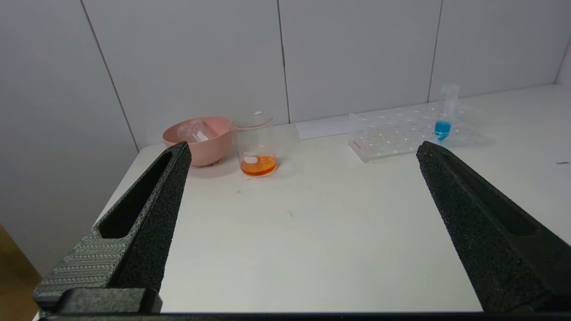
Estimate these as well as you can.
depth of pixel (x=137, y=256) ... 0.074m
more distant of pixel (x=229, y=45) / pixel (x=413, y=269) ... pixel (x=229, y=45)
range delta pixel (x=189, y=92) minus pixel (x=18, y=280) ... -0.484m
